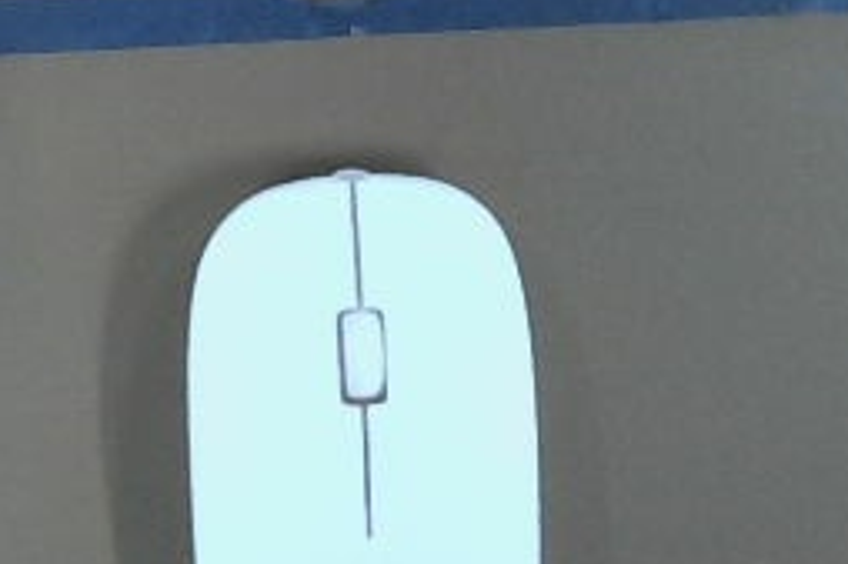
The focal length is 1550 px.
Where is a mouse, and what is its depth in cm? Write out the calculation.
Position in the image: (358, 342)
Endpoints: (192, 478), (536, 467)
Apparent size = √((536 − 192)² + (478 − 467)²) = 344 px
Actual size ≈ 5.5 cm
Distance from the camera = focal length × actual size ÷ apparent size = 1550 × 5.5 ÷ 344 = 24.8 cm
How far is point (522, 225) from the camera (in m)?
0.267
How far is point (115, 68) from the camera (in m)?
0.258
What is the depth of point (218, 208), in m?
0.264
